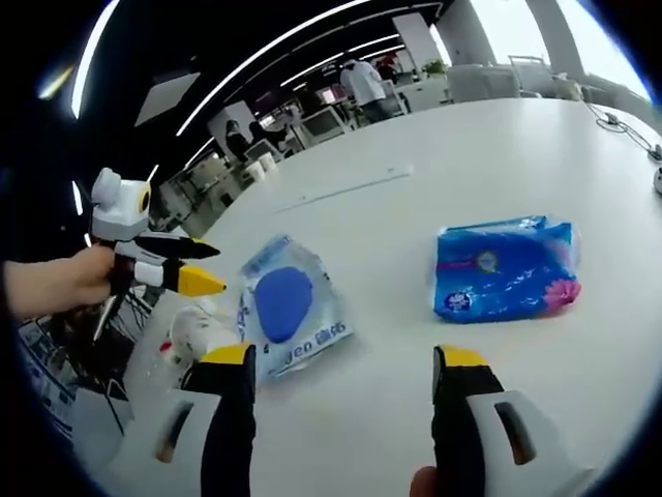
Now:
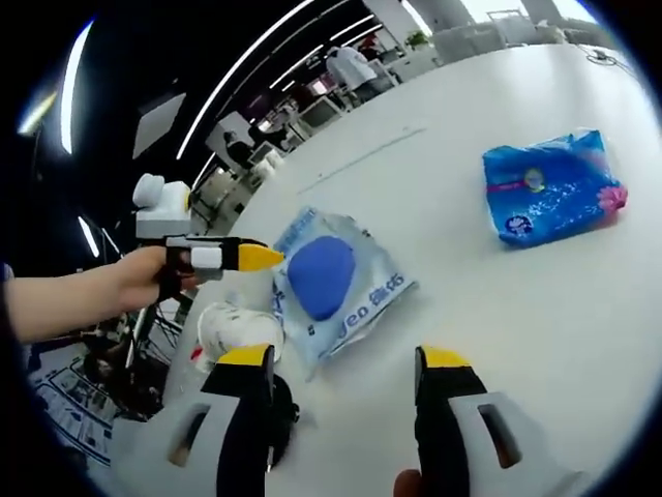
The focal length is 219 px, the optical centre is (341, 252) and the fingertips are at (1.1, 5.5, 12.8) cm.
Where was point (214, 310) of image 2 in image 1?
[187, 312]
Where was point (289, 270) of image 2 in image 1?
[256, 289]
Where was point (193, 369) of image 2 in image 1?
[162, 360]
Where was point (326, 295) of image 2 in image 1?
[282, 322]
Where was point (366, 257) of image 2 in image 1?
[321, 298]
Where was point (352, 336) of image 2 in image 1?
[295, 365]
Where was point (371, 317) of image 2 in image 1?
[312, 353]
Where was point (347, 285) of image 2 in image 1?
[300, 318]
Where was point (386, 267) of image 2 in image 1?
[334, 313]
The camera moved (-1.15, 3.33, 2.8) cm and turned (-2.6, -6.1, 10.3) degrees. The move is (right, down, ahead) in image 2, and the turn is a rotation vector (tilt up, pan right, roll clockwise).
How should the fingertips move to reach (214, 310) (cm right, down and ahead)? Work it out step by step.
Same point in image 1: (187, 312)
Lens distortion: too large to triangulate
Depth ≈ 20.7 cm
Right of the camera ≈ -14.1 cm
Down from the camera ≈ 6.4 cm
From the fingertips = (right, down, depth) − fingertips = (-14.1, 6.4, 20.7) − (1.1, 5.5, 12.8) = (-15.2, 0.9, 7.9) cm
Would the fingertips close on that exact spot? no
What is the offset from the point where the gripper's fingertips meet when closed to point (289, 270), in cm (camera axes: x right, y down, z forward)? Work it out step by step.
Same point in image 1: (256, 289)
Lens distortion: too large to triangulate
Depth ≈ 26.0 cm
Right of the camera ≈ -6.4 cm
Down from the camera ≈ 2.3 cm
From the fingertips = (right, down, depth) − fingertips = (-6.4, 2.3, 26.0) − (1.1, 5.5, 12.8) = (-7.5, -3.2, 13.2) cm
Would the fingertips close on that exact spot? no
